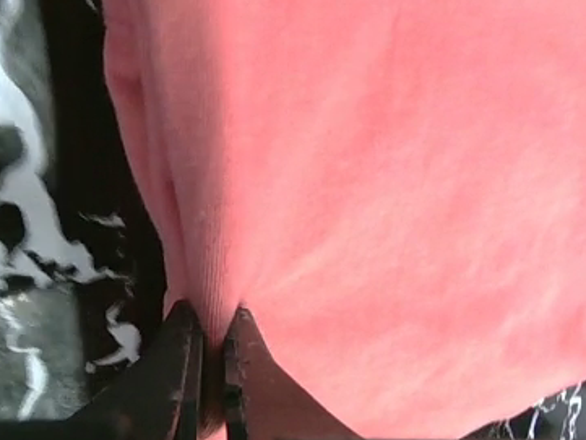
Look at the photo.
Between pixel (280,182) and pixel (534,218), which is nearer the lens? Pixel (280,182), it seems.
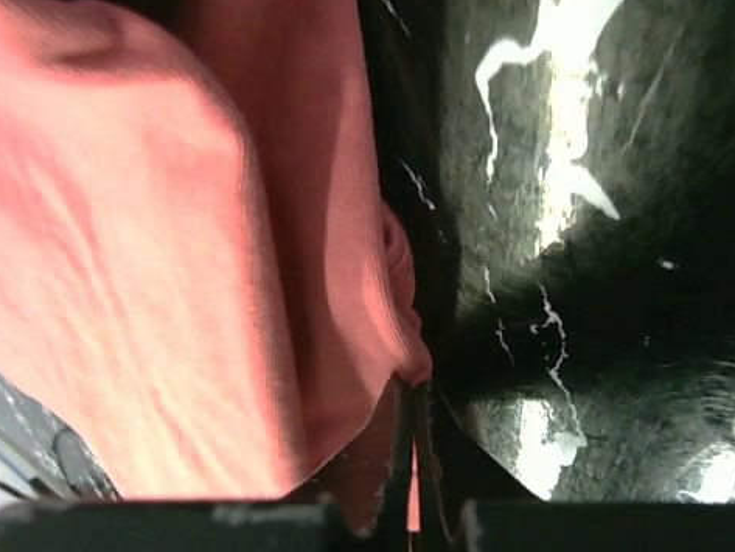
Between pixel (283,406) and pixel (484,17), which is nearer the lens? Pixel (484,17), it seems.
